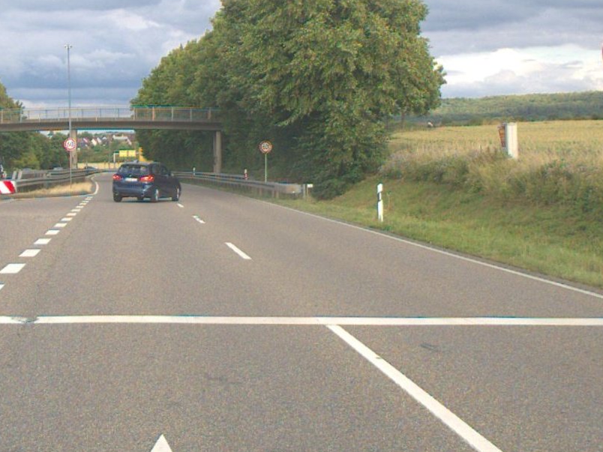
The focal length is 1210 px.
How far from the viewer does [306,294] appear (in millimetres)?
14391

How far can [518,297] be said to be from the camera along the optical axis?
47.0 ft

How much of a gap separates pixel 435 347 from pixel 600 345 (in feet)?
4.58

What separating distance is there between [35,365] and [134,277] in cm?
682

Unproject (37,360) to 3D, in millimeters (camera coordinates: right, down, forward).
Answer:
(-2006, 989, 9135)

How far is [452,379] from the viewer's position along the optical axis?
29.1ft

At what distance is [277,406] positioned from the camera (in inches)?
302

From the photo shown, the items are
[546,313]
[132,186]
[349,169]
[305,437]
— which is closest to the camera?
[305,437]

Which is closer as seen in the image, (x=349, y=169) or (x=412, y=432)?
(x=412, y=432)

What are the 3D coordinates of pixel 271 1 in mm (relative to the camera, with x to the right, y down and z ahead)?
(-1366, -9721, 55028)

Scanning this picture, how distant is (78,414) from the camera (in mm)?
7295

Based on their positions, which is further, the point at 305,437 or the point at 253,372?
the point at 253,372

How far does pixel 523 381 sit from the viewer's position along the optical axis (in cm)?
889

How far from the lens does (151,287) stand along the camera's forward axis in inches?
581

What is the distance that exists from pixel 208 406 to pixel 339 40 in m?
46.5

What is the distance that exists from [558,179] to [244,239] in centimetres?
973

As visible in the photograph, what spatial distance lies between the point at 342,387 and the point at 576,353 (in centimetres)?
273

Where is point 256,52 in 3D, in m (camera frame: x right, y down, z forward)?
(-2.01, -7.40, 54.31)

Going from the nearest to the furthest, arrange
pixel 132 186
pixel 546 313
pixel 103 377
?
pixel 103 377
pixel 546 313
pixel 132 186

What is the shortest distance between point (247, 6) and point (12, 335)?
164 feet

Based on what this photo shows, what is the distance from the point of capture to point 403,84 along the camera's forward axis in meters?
54.7

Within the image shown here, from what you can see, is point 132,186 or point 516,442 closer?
point 516,442

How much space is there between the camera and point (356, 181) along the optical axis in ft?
181
